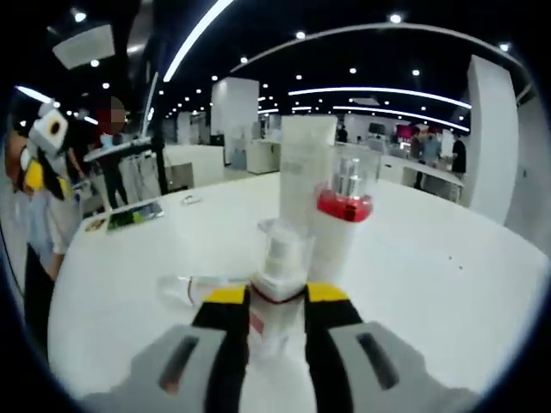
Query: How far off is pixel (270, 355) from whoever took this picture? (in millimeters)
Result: 117 millimeters
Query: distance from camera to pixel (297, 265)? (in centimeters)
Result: 9.0 centimeters
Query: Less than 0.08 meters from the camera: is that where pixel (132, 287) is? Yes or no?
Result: No
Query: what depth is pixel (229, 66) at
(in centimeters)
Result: 325.9 centimeters
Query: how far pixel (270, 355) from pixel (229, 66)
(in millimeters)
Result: 4775 millimeters
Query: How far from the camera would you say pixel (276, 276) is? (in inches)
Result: 3.5 inches
